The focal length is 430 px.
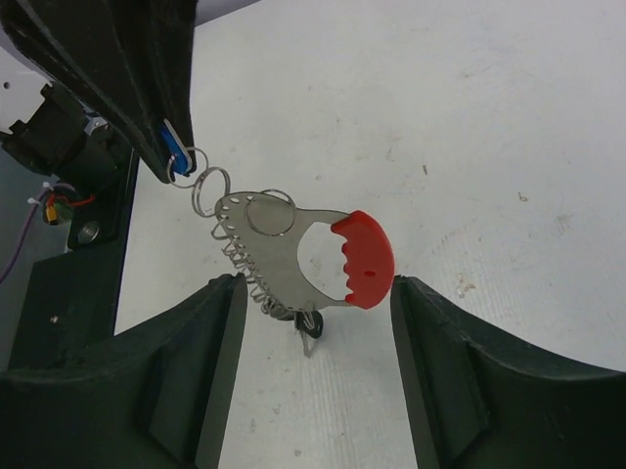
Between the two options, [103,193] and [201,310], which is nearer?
[201,310]

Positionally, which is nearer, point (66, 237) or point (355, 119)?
point (355, 119)

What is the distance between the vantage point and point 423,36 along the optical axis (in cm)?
49.6

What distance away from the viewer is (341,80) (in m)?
0.51

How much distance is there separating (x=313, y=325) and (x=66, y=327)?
0.29 meters

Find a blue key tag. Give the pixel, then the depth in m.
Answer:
(174, 147), 0.169 m

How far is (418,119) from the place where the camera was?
1.446ft

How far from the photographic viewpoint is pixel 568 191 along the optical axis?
1.154 ft

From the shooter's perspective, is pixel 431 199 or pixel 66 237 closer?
pixel 431 199

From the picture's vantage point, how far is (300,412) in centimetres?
34.3

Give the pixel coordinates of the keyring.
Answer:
[281, 258]

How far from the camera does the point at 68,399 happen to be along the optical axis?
49mm

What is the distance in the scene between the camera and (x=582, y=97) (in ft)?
1.27

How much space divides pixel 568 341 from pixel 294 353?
8.42 inches

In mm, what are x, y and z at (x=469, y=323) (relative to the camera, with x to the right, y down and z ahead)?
(37, 21, 97)

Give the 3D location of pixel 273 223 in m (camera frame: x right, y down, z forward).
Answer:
(-0.017, -0.005, 0.186)

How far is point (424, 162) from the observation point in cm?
41.4

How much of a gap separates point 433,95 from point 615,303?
0.27 meters

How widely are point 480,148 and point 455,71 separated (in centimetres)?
10.8
